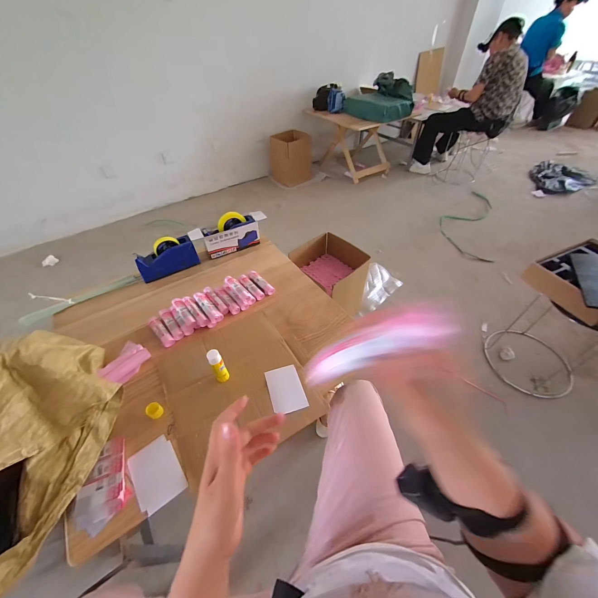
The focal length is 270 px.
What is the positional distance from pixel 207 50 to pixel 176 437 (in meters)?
2.537

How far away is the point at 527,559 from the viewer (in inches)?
9.93

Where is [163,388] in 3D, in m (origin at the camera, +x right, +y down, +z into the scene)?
(-0.347, 0.230, 0.687)

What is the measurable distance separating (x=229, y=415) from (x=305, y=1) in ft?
9.359

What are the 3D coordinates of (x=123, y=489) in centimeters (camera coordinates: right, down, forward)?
(-35.3, 38.3, 53.9)

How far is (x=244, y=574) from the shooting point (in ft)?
2.863

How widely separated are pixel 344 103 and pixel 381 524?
111.71 inches

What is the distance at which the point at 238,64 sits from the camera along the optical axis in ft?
6.760

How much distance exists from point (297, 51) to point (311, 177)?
945mm

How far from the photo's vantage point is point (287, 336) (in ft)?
2.608

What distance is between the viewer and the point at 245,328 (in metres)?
0.821

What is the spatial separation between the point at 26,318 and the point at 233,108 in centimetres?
215.6

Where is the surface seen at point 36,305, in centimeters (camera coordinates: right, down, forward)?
(-178.6, 4.5, 182.4)

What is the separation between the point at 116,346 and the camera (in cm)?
79.2

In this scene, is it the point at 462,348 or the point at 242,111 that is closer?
the point at 462,348

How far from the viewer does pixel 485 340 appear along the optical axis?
1.333 m

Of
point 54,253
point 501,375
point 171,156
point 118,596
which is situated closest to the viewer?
point 118,596

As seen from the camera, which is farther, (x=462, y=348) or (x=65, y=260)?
(x=65, y=260)

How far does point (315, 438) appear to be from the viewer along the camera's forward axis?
105.9 centimetres

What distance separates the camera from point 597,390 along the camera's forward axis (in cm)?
109.7

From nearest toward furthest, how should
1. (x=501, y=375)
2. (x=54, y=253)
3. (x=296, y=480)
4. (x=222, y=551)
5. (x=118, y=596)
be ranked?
(x=222, y=551), (x=118, y=596), (x=296, y=480), (x=501, y=375), (x=54, y=253)

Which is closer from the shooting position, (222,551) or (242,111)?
(222,551)

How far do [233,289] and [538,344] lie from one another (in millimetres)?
1435
